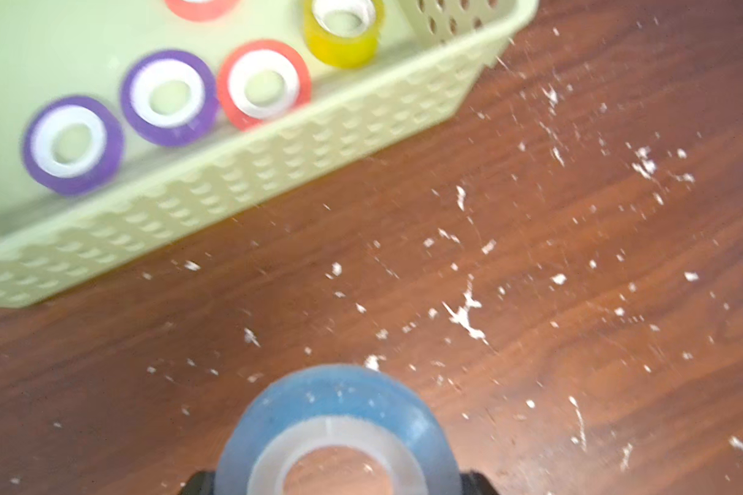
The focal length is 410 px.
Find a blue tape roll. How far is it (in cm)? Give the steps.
Position in the image: (331, 405)
Edge pixels: (216, 474), (458, 474)
Apparent size = 458 - 216 = 242 px
True size ≈ 4.8 cm
Depth = focal length * true size / apparent size = 410 * 4.8 / 242 = 8.1 cm
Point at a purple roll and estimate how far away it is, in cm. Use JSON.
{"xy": [78, 176], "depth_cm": 22.6}
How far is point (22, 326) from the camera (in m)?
0.217
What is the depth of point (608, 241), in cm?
24.4
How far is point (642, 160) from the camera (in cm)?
25.6
